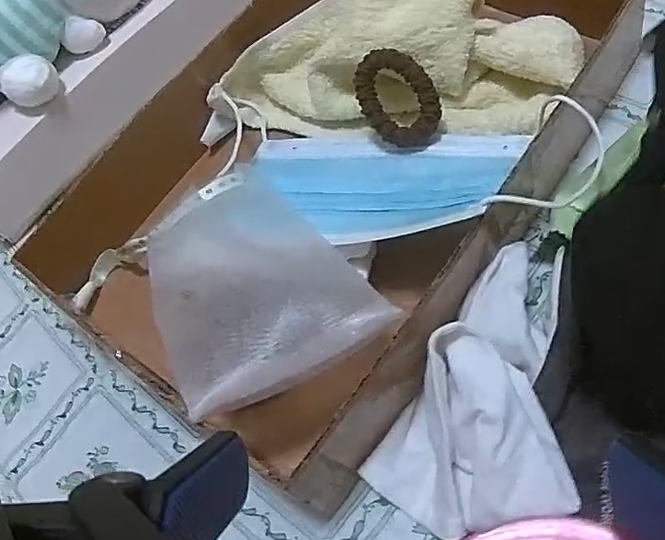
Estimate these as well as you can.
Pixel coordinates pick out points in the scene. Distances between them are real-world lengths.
measured distance the spot at pixel (x=200, y=82) to the spot at pixel (x=49, y=458) ... 235 mm
farther item, the spot at pixel (x=348, y=539) vs the spot at pixel (x=200, y=82) ... the spot at pixel (x=200, y=82)
estimated depth of the spot at pixel (x=49, y=458) ... 350 mm
the spot at pixel (x=49, y=305) depth value ... 408 mm
sensor-to-spot at pixel (x=201, y=134) distance ... 420 mm
viewer distance to the spot at pixel (x=67, y=394) ... 369 mm
the spot at pixel (x=246, y=382) depth from viewpoint ... 270 mm
line length the spot at pixel (x=67, y=394) to the spot at pixel (x=246, y=382) ... 157 mm
